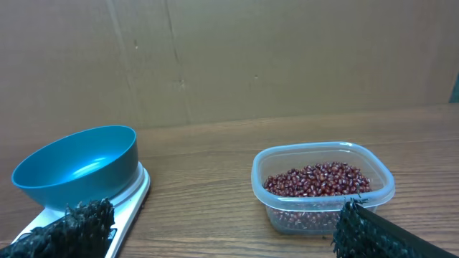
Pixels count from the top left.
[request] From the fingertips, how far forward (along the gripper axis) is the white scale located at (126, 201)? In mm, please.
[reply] Around 202 mm forward.
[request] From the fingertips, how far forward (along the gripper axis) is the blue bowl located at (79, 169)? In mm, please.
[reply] Around 269 mm forward.
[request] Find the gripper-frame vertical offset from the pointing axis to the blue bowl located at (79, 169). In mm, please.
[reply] Go 166 mm down.
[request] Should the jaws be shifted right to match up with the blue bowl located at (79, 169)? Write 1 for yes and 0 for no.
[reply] 0
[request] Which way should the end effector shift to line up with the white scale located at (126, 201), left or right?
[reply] From what I can see, left.
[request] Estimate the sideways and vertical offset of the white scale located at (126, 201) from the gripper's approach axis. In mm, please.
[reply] Shift 155 mm left and 177 mm down.
